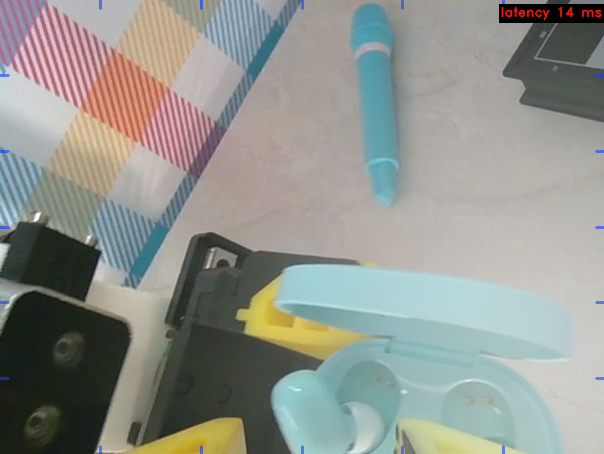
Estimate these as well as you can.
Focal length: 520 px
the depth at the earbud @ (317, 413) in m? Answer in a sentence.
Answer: I'd estimate 0.106 m.
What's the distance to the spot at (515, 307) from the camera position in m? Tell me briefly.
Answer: 0.087 m, roughly.
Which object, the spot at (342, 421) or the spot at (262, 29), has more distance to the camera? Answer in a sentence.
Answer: The farther one is the spot at (262, 29).
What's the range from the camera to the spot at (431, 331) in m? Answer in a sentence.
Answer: It's 0.098 m away.
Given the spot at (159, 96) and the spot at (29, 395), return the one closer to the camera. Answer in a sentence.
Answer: The spot at (29, 395) sits closer.
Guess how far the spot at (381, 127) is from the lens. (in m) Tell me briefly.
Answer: Estimated at 0.490 m.
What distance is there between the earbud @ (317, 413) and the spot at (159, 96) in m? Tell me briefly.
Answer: About 0.680 m.
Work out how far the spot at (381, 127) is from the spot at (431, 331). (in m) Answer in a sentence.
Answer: It comes to 0.411 m.
